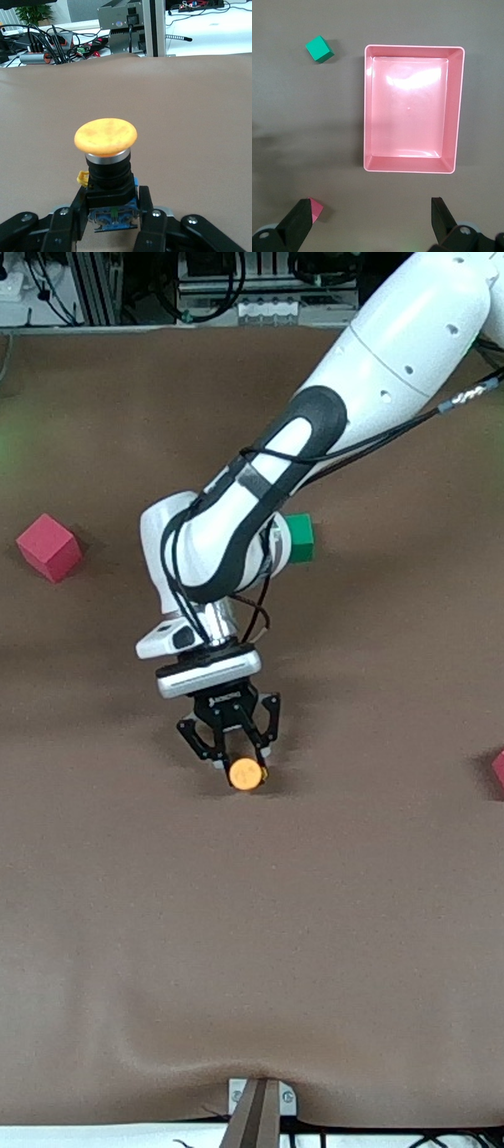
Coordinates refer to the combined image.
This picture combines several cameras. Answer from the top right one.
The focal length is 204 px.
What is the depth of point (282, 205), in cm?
68.0
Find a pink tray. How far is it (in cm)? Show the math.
Position in the image: (454, 110)
Edge pixels: (411, 172), (414, 46)
Apparent span = √((414 - 411)² + (172 - 46)²) = 126 px
Actual span ≈ 32.1 cm
Distance = focal length × actual span / apparent span = 204 × 32.1 / 126 = 52.0 cm
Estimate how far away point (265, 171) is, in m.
0.66
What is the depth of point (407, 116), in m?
0.61
